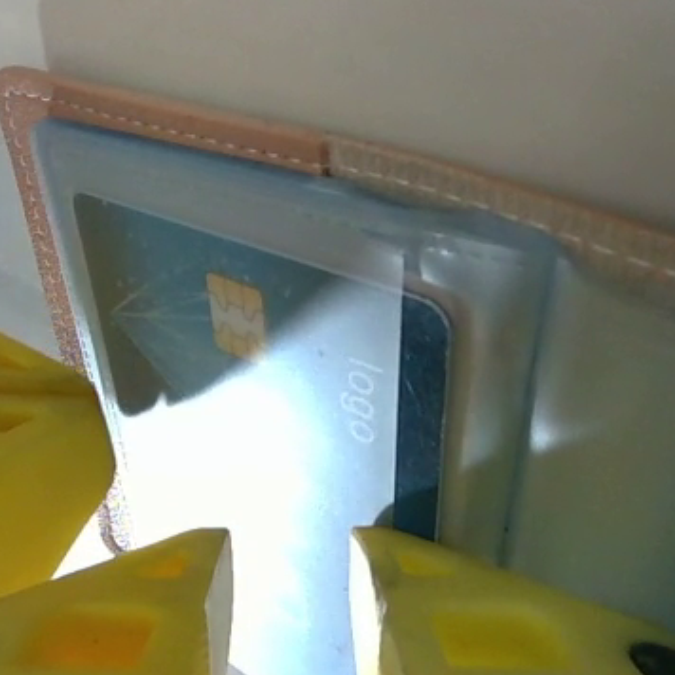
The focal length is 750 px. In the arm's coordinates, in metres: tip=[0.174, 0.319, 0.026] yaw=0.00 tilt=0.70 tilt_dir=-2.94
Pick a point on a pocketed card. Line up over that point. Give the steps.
Pocketed card: at (270, 393)
Spot straight below the gripper: (329, 528)
Gap right in the picture ≈ -0.010 m
Gap up in the picture ≈ 0.018 m
Picture right, in the arm's axes = (cos(yaw), sin(yaw)) = (cos(0.00), sin(0.00)) = (1.000, 0.000)
Picture up, in the arm's axes = (-sin(yaw), cos(yaw)) = (0.000, 1.000)
Move = gap right × picture right + gap up × picture up = -0.010 × (1.000, 0.000) + 0.018 × (0.000, 1.000) = (-0.010, 0.018) m
New position = tip + move = (0.174, 0.319) + (-0.010, 0.018) = (0.164, 0.337) m
Length of the move = √((-0.010)² + 0.018²) = 0.021 m
Lined up before the move (within 0.02 m)? 0.021 ≥ 0.02, so no
